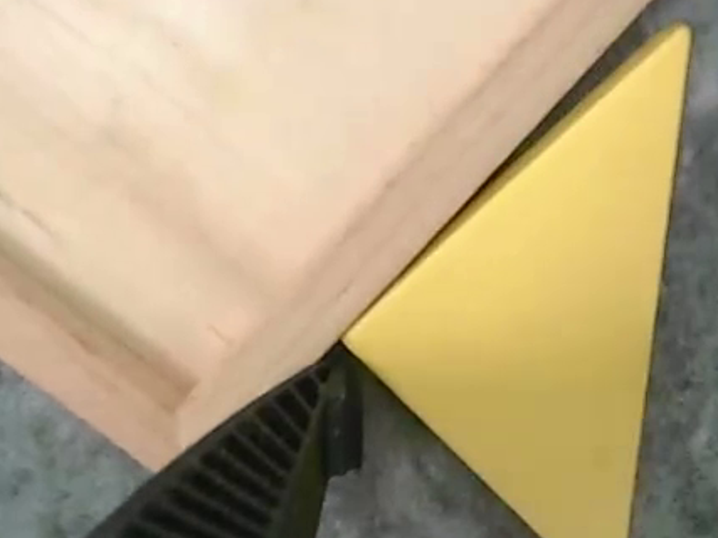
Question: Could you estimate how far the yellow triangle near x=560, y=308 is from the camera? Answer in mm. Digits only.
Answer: 131

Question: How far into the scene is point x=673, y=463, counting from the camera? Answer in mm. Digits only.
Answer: 148

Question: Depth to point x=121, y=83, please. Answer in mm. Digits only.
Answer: 128

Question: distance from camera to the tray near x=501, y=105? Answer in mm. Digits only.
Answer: 128

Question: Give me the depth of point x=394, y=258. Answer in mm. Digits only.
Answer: 131

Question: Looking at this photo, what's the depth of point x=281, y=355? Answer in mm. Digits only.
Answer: 133

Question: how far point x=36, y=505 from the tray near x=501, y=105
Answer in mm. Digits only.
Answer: 108

